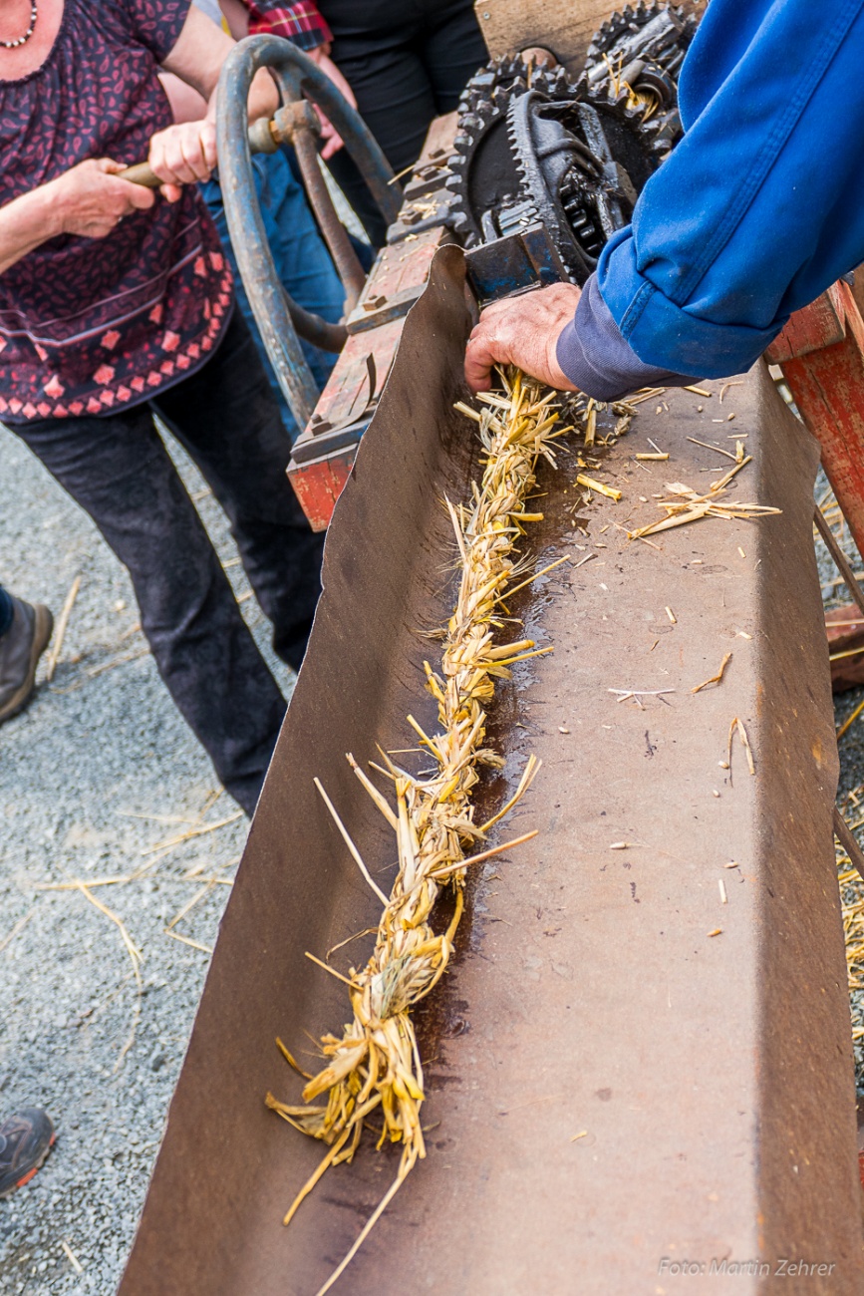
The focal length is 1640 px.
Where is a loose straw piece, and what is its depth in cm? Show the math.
Location: (350, 843)
Opposite edges: (314, 779), (384, 903)
Span in the image = √((384 - 314)² + (903 - 779)²) = 142 px
True span ≈ 10.7 cm
Distance = focal length · true span / span in the image = 1640 · 10.7 / 142 = 123.6 cm
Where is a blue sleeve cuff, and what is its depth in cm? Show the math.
Location: (605, 354)
Opposite edges: (571, 320), (684, 387)
Span in the image = √((684 - 571)² + (387 - 320)²) = 131 px
True span ≈ 11.2 cm
Distance = focal length · true span / span in the image = 1640 · 11.2 / 131 = 140.2 cm
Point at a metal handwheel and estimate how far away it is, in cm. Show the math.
Location: (247, 207)
Opposite edges: (279, 37), (306, 422)
Span in the image = √((306 - 279)² + (422 - 37)²) = 386 px
True span ≈ 42.9 cm
Distance = focal length · true span / span in the image = 1640 · 42.9 / 386 = 182.3 cm
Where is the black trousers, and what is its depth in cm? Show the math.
Location: (186, 552)
Opposite edges: (167, 393), (253, 809)
Span in the image = √((253 - 167)² + (809 - 393)²) = 425 px
True span ≈ 53.3 cm
Distance = focal length · true span / span in the image = 1640 · 53.3 / 425 = 205.7 cm
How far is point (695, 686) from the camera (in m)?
1.288
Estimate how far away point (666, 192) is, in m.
1.220
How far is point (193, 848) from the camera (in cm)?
234.8
